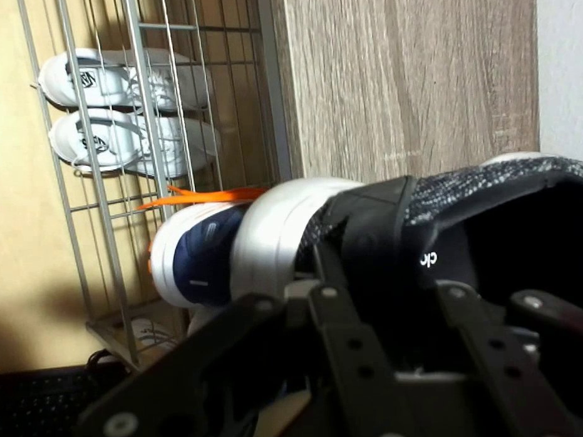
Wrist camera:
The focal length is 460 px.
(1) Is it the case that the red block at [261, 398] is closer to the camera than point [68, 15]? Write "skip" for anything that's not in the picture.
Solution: skip
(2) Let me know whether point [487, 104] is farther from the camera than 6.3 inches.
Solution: yes
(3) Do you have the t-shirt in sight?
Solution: no
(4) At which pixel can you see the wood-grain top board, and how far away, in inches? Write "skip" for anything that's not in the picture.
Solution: [399, 77], 12.0 inches
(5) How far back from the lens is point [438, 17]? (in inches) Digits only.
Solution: 12.8
